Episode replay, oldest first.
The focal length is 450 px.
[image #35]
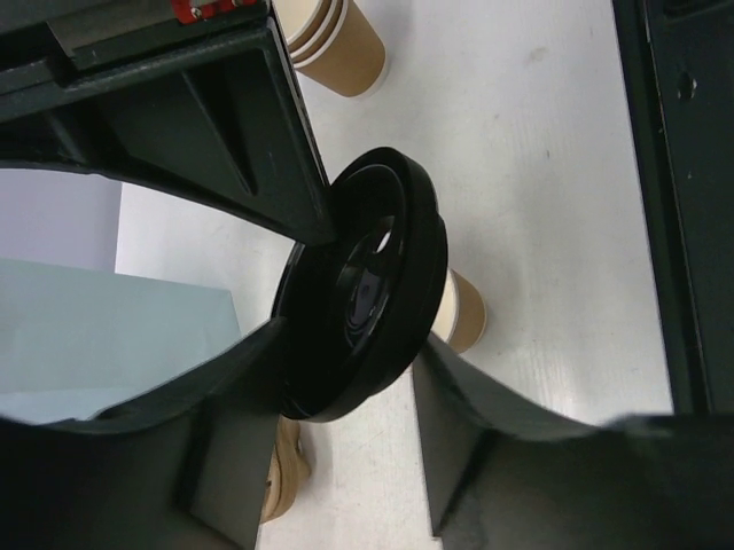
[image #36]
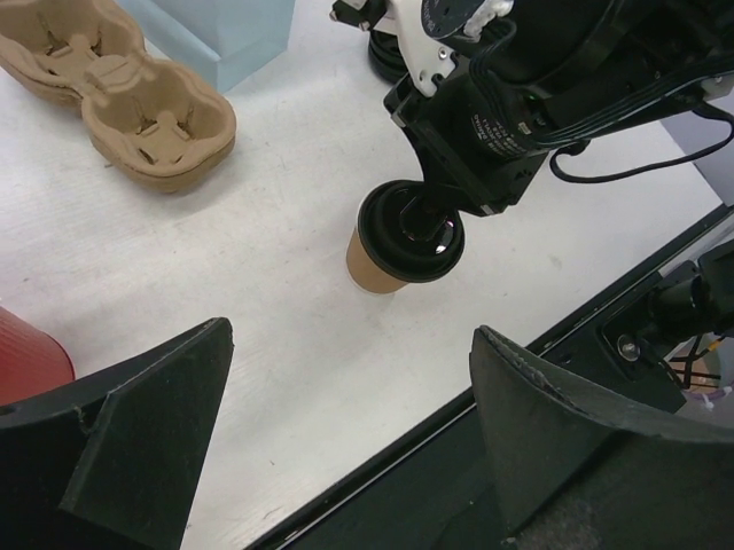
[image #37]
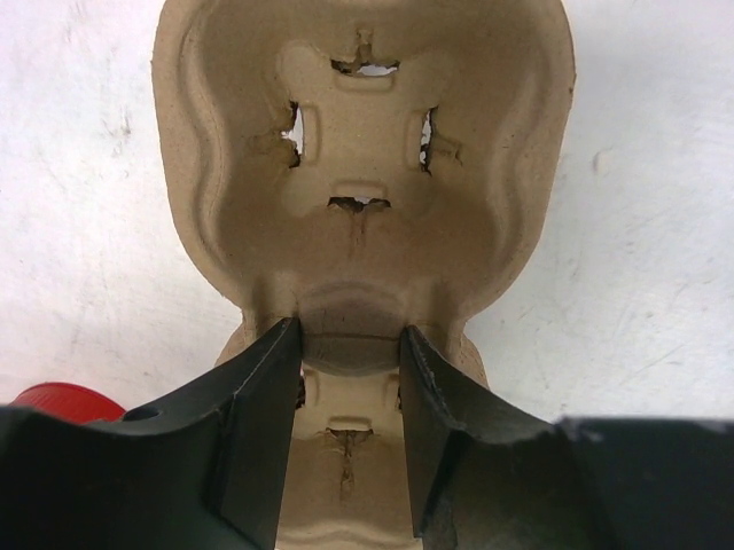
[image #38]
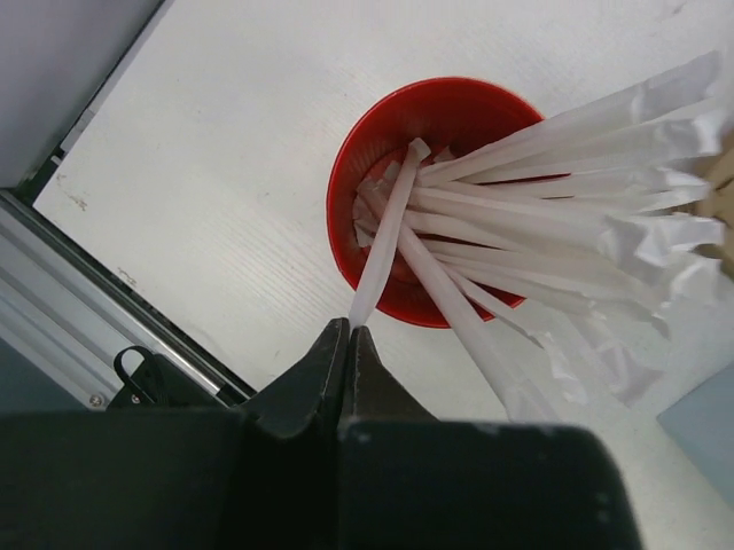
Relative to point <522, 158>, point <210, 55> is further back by 0.15 m.
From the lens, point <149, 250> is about 0.35 m away.
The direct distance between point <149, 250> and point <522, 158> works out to 0.29 m.
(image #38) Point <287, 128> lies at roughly 0.34 m from the camera.
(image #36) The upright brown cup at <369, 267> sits 0.37 m from the camera.
